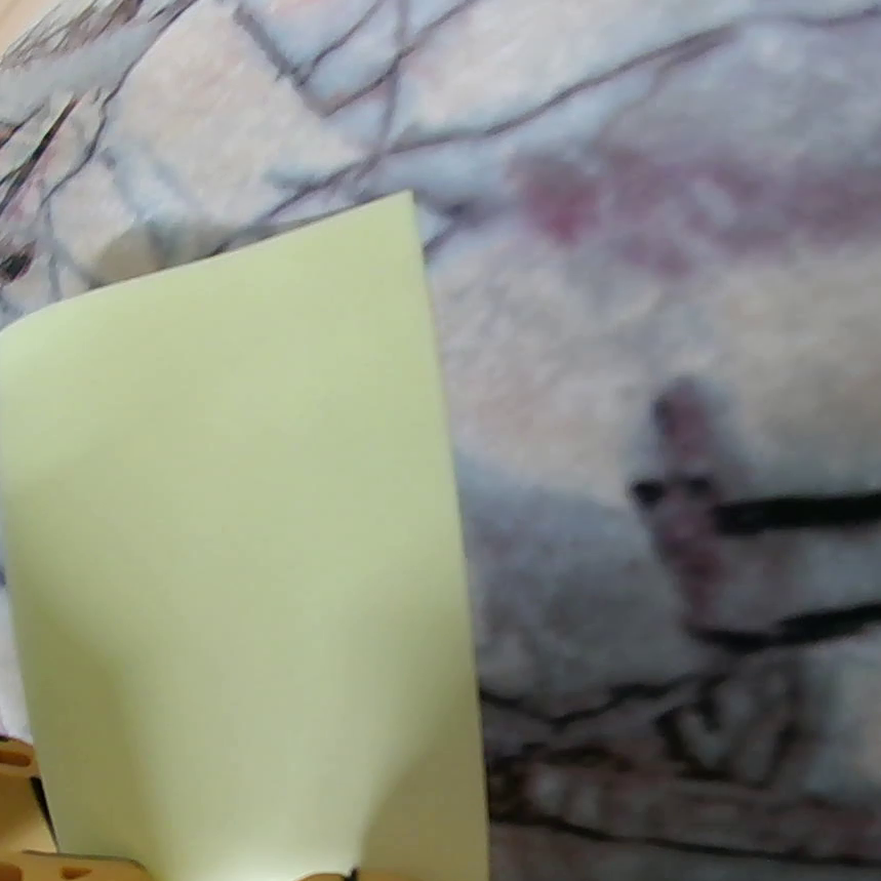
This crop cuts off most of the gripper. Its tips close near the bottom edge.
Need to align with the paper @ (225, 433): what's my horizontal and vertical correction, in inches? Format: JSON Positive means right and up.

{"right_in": -1, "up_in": 2}

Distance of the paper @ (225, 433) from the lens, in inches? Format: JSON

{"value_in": 4}

